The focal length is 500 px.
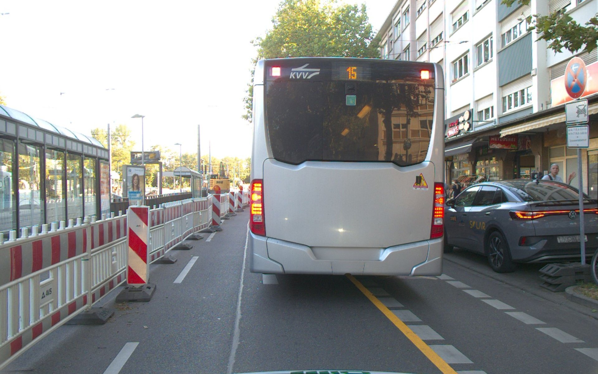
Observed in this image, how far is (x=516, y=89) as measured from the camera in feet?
70.8

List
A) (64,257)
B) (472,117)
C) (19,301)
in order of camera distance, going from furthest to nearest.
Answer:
(472,117), (64,257), (19,301)

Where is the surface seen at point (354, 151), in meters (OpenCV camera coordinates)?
(0.63, -0.38, 6.26)

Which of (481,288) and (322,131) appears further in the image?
(481,288)

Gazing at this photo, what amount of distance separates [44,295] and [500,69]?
22267 mm

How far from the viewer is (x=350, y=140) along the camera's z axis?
626 centimetres

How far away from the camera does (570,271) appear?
743cm

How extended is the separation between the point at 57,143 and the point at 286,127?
25.8 ft

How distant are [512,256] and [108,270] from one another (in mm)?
6574

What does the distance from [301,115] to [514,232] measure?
4.62m

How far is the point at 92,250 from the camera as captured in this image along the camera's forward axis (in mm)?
5678

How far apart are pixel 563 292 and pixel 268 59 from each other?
206 inches

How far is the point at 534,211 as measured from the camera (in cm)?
835

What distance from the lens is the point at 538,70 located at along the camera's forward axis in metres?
19.4

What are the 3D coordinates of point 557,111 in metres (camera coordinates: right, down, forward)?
(7.56, -2.05, 14.99)

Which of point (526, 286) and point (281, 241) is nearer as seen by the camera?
point (281, 241)

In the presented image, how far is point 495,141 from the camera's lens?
20543 millimetres

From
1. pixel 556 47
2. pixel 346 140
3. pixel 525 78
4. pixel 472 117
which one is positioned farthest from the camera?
pixel 472 117

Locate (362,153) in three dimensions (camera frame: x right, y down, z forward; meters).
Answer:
(0.73, -0.36, 6.25)

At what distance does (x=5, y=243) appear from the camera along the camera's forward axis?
376 centimetres

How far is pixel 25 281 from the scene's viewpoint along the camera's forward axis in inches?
159

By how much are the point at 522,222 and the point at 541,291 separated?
1.32m
